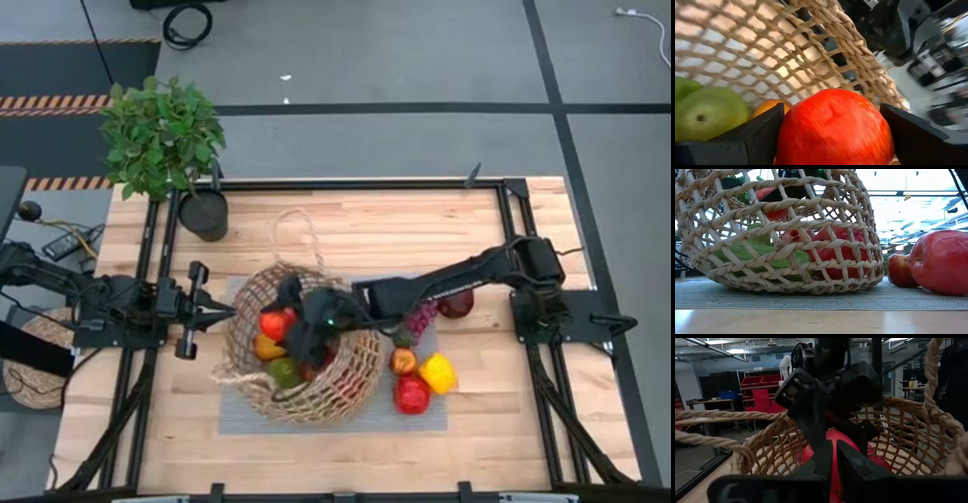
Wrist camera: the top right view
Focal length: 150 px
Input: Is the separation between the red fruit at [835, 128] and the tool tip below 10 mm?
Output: no
